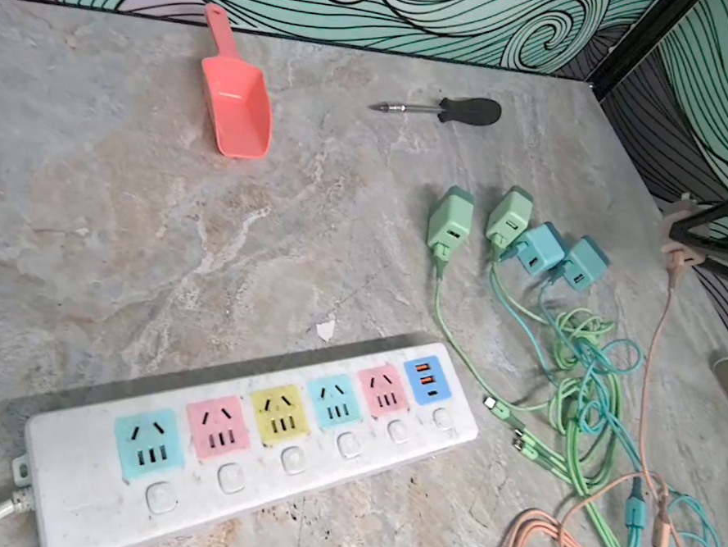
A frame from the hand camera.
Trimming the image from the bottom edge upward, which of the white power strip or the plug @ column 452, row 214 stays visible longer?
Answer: The plug
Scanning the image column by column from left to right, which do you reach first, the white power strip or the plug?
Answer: The white power strip
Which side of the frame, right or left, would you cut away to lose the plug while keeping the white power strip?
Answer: Right
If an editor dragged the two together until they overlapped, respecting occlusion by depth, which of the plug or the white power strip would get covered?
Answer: The plug
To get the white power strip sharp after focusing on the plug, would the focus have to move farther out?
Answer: No
